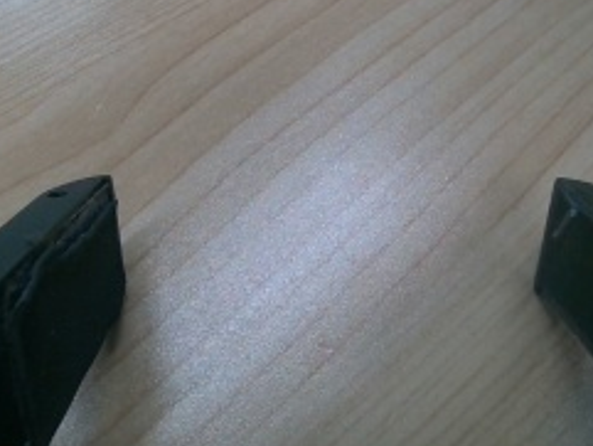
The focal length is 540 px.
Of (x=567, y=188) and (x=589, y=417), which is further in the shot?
(x=589, y=417)

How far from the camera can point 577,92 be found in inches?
4.95

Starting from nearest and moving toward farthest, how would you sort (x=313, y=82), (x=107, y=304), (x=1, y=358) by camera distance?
(x=1, y=358)
(x=107, y=304)
(x=313, y=82)

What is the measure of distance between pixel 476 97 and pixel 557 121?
0.063 feet

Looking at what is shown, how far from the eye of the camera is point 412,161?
11.7cm

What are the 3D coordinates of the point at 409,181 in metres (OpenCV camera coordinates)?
(0.024, -0.009, 0.115)

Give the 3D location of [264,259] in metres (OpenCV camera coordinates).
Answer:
(-0.006, 0.007, 0.108)

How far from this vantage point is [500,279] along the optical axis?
0.107m

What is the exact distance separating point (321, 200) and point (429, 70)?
0.044m

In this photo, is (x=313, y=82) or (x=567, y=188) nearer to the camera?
(x=567, y=188)

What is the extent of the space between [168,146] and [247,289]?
37 millimetres

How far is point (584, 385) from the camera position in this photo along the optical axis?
0.324 ft

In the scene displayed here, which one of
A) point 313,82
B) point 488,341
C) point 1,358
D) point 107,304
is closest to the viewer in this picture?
point 1,358

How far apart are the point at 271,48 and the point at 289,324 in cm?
6.7

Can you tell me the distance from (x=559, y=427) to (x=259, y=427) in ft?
0.177

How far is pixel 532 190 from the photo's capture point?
0.115 metres

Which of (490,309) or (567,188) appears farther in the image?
(490,309)

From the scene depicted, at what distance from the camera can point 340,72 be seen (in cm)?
12.7

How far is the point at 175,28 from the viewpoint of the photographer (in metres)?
0.131

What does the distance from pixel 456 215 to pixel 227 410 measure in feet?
0.197

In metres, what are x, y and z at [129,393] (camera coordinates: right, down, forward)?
(-0.030, 0.031, 0.097)

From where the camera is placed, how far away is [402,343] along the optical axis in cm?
10.1

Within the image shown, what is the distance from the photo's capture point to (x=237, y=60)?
127 mm
